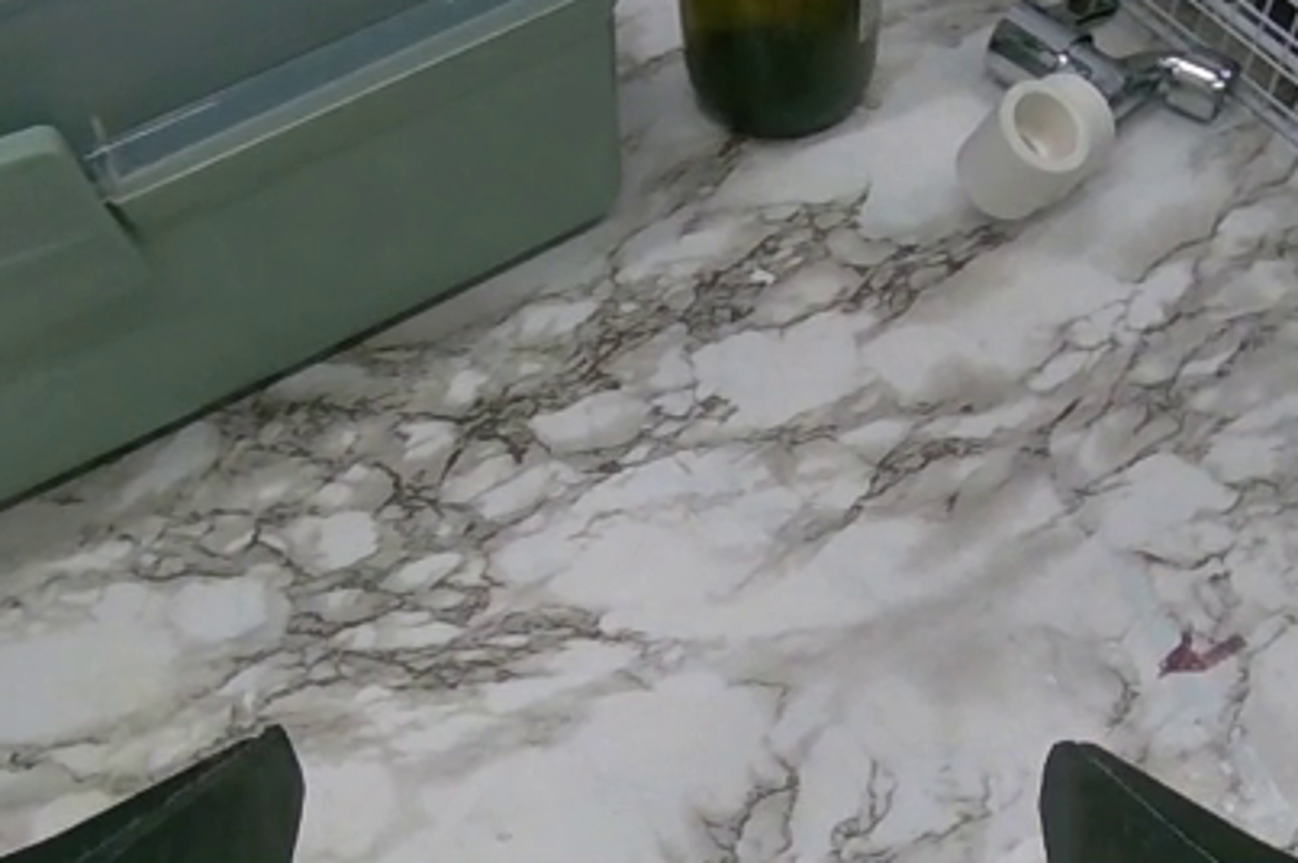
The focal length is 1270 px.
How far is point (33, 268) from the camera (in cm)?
33.7
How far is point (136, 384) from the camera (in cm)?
40.8
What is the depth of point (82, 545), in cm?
42.2
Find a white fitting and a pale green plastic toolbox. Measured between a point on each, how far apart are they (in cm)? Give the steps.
White fitting: at (1048, 136), depth ≈ 41.9 cm
Pale green plastic toolbox: at (88, 120), depth ≈ 33.2 cm
Gap across the image ≈ 27.8 cm
Depth gap = 41.9 - 33.2 = 8.7 cm
Distance = √(gap across the image² + depth gap²) = √(27.8² + 8.7²) = 29.1 cm
